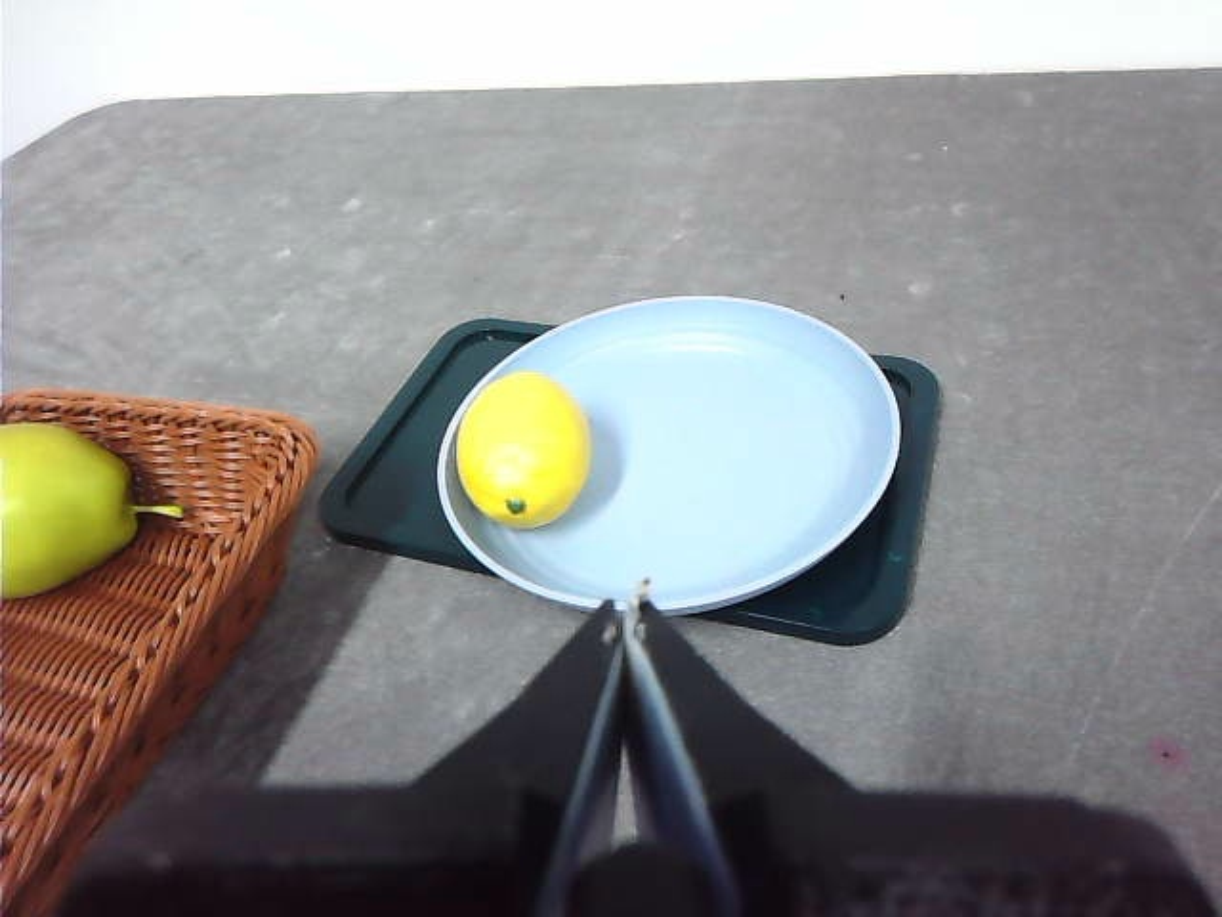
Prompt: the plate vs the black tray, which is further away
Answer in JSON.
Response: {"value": "plate"}

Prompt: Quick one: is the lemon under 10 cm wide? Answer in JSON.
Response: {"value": true}

